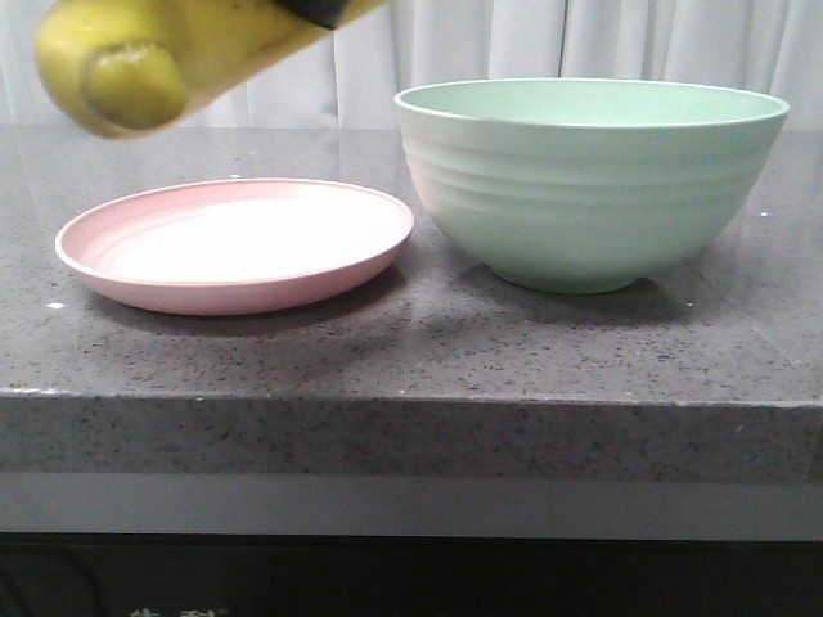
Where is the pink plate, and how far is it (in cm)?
(151, 248), 40.0 cm
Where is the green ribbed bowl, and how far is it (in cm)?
(556, 184), 26.7 cm
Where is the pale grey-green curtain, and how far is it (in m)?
(773, 48), 0.817 m
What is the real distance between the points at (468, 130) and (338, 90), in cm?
59.2
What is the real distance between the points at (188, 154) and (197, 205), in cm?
47.0
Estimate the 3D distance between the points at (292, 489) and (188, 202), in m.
0.237
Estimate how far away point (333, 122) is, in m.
0.839
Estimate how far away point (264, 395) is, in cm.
25.3
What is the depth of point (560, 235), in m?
0.282
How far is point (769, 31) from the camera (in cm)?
81.5
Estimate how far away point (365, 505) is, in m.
0.297
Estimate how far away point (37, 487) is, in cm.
29.5
